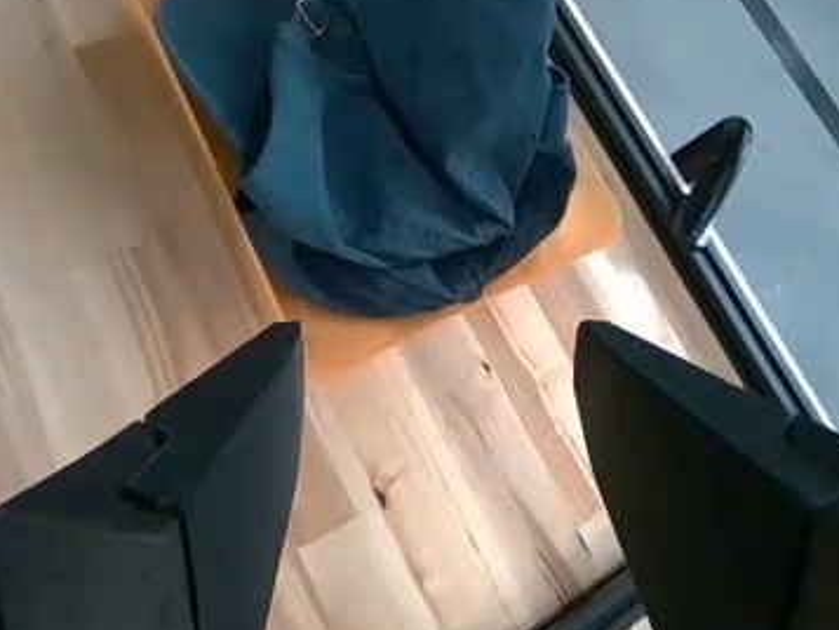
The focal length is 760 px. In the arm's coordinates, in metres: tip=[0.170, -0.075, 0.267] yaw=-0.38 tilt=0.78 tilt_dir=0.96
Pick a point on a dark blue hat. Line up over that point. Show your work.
Dark blue hat: pixel (391, 99)
Going straight down, the gripper lands at: (274, 478)
Offset right in the picture ~ 0.045 m
Offset up in the picture ~ 0.186 m
Picture right, in the arm's axes = (cos(yaw), sin(yaw)) = (cos(-0.38), sin(-0.38)) = (0.929, -0.371)
Picture up, in the arm's axes = (-sin(yaw), cos(yaw)) = (0.371, 0.929)
Move = offset right * picture right + offset up * picture up = 0.045 * (0.929, -0.371) + 0.186 * (0.371, 0.929) = (0.111, 0.156) m
Goal = tip + move = (0.170, -0.075) + (0.111, 0.156) = (0.281, 0.081) m
Length of the move = sqrt(0.111**2 + 0.156**2) = 0.191 m
Lined up before moving (within 0.02 m)? 0.191 >= 0.02, so no
